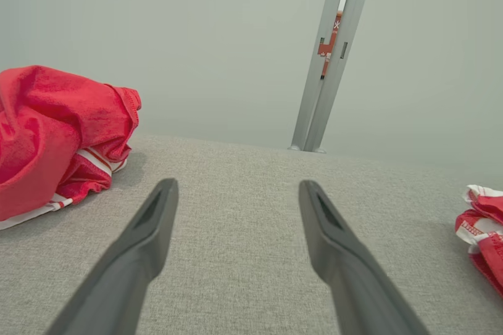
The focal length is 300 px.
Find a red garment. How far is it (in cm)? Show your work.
Position in the image: (57, 115)
Edge pixels: (16, 215), (54, 69)
Size in the image = sqrt((54 - 16)^2 + (215 - 69)^2) = 151 px
Real size ≈ 13.2 cm
Depth = focal length * real size / size in the image = 300 * 13.2 / 151 = 26.2 cm
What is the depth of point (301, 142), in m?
0.770
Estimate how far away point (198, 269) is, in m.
0.237
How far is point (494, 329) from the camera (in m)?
0.218
